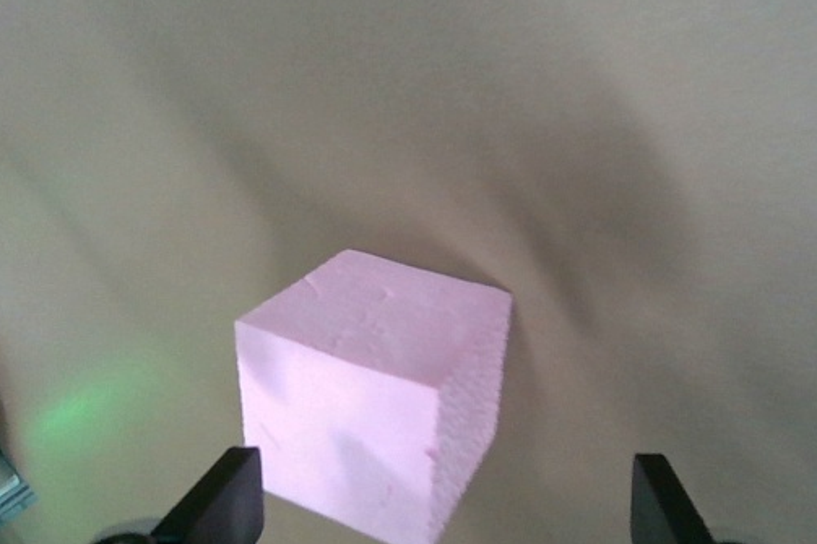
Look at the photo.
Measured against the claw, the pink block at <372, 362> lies left.
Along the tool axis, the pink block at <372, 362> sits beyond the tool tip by 7 mm.
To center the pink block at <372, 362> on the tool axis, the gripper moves 20 mm left and 31 mm up.
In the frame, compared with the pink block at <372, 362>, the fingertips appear lower.
